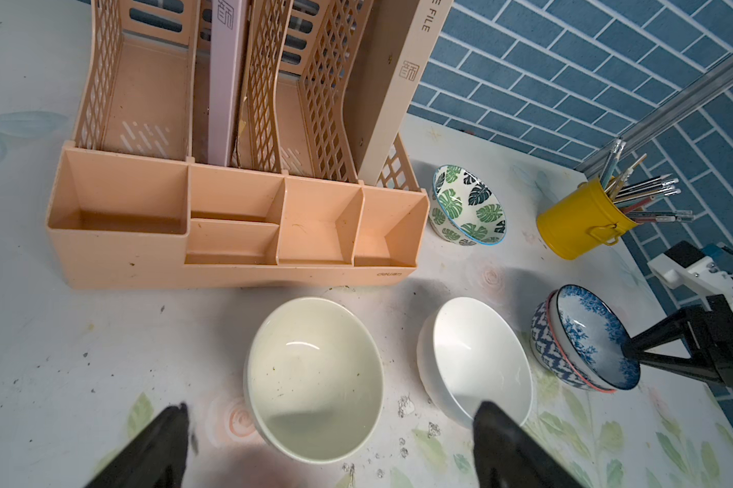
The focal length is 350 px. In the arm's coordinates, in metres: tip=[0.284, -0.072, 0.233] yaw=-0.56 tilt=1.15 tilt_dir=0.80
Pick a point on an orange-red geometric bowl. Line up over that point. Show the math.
Orange-red geometric bowl: pixel (543, 342)
Spot straight below the gripper: (209, 451)
Offset right in the picture ≈ 0.365 m
Offset up in the picture ≈ 0.106 m
Picture right, in the arm's axes = (cos(yaw), sin(yaw)) = (cos(-0.56), sin(-0.56)) = (0.847, -0.531)
Picture up, in the arm's axes = (-sin(yaw), cos(yaw)) = (0.531, 0.847)
Move = offset right * picture right + offset up * picture up = 0.365 * (0.847, -0.531) + 0.106 * (0.531, 0.847) = (0.365, -0.104) m
Goal = tip + move = (0.284, -0.072) + (0.365, -0.104) = (0.649, -0.176) m
Distance to move = sqrt(0.365^2 + (-0.104)^2) = 0.380 m
Lined up already (within 0.02 m)? 0.380 >= 0.02, so no
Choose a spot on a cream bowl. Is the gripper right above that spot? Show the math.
Cream bowl: pixel (313, 380)
Spot straight below the gripper: (209, 451)
Offset right in the picture ≈ 0.081 m
Offset up in the picture ≈ 0.052 m
Picture right, in the arm's axes = (cos(yaw), sin(yaw)) = (cos(-0.56), sin(-0.56)) = (0.847, -0.531)
Picture up, in the arm's axes = (-sin(yaw), cos(yaw)) = (0.531, 0.847)
Move = offset right * picture right + offset up * picture up = 0.081 * (0.847, -0.531) + 0.052 * (0.531, 0.847) = (0.096, 0.001) m
Goal = tip + move = (0.284, -0.072) + (0.096, 0.001) = (0.380, -0.071) m
Distance to move = sqrt(0.096^2 + 0.001^2) = 0.096 m
Lined up (within 0.02 m)? 0.096 >= 0.02, so no
